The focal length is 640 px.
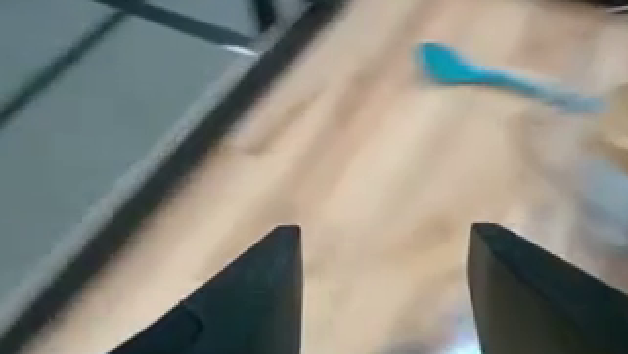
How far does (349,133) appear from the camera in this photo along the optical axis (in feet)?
1.781

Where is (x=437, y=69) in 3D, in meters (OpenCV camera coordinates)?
(0.111, -0.097, 0.563)

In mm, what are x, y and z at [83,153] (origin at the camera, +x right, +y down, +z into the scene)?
(-668, -70, 1862)

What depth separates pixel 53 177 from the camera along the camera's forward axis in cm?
182.4

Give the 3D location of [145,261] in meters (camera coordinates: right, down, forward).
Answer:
(-0.129, 0.064, 0.496)

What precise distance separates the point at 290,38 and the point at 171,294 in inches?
10.94

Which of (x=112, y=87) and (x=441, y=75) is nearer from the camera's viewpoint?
(x=441, y=75)

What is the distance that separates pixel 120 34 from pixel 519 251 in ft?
7.471

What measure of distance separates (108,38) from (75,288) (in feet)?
6.185

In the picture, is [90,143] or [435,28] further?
[90,143]

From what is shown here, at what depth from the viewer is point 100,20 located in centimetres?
225.3

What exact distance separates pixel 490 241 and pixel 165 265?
42.1 cm

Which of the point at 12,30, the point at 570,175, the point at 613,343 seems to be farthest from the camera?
the point at 12,30

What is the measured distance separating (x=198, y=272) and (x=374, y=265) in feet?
0.431

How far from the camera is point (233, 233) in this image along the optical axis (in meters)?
0.499

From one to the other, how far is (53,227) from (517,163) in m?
1.481

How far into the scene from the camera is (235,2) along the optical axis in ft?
7.124

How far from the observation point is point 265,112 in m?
0.577

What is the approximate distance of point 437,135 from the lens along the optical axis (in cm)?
52.6

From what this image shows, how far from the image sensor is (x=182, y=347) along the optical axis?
66mm

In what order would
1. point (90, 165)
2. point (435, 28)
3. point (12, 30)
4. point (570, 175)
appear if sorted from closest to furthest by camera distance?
point (570, 175), point (435, 28), point (90, 165), point (12, 30)

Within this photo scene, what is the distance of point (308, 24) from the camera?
2.065 feet

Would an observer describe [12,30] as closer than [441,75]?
No
